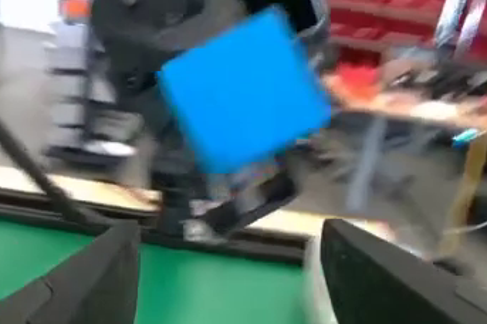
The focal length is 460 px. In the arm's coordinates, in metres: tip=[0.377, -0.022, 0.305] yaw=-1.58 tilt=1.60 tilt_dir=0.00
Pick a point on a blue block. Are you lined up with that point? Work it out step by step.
Blue block: pixel (243, 93)
Spot straight below the gripper: (229, 236)
Offset right in the picture ≈ -0.002 m
Offset up in the picture ≈ 0.007 m
Picture right, in the arm's axes = (cos(yaw), sin(yaw)) = (cos(-1.58), sin(-1.58)) = (-0.009, -1.000)
Picture up, in the arm's axes = (-sin(yaw), cos(yaw)) = (1.000, -0.009)
Move = offset right · picture right + offset up · picture up = -0.002 · (-0.009, -1.000) + 0.007 · (1.000, -0.009) = (0.007, 0.002) m
Goal = tip + move = (0.377, -0.022) + (0.007, 0.002) = (0.384, -0.020) m
Length of the move = √(0.007² + 0.002²) = 0.007 m
Lined up (within 0.02 m)? 0.007 < 0.02, so yes
